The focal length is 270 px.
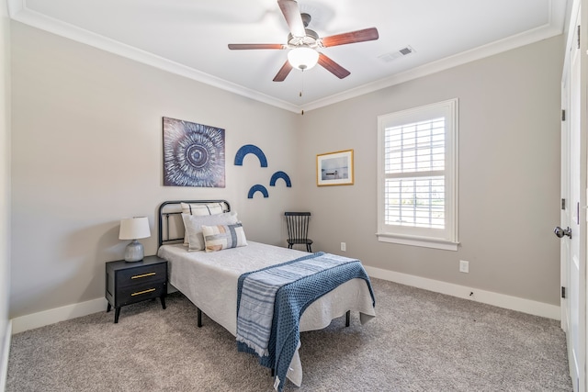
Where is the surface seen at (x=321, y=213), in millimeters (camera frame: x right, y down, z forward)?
(446, 287, 4496)

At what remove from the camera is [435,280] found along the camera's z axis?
129 inches

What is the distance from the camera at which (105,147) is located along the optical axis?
276 cm

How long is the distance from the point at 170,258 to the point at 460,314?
2.97 metres

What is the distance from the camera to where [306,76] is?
3580 mm

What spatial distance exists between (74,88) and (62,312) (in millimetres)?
2103

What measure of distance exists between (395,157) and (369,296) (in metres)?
1.99

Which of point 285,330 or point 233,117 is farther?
point 233,117

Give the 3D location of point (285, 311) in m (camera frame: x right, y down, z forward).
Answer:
(-0.05, 0.70, 1.66)

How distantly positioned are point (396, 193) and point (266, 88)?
2336mm

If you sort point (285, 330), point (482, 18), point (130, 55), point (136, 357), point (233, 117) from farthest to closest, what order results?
point (233, 117)
point (130, 55)
point (482, 18)
point (136, 357)
point (285, 330)

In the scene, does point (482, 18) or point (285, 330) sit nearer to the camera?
point (285, 330)

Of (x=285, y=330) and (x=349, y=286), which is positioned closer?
(x=285, y=330)

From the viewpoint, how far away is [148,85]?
10.0 ft

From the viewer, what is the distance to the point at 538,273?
2629mm

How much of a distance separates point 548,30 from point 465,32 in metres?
0.71

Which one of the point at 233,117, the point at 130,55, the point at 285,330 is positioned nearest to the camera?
the point at 285,330

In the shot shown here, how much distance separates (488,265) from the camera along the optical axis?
2.92 m

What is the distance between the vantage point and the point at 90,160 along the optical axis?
8.77 feet

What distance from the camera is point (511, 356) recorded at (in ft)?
6.45

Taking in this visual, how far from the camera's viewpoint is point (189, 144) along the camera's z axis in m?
3.38

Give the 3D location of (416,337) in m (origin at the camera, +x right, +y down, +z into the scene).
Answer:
(1.01, 1.16, 2.24)

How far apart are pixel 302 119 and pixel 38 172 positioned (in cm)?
356
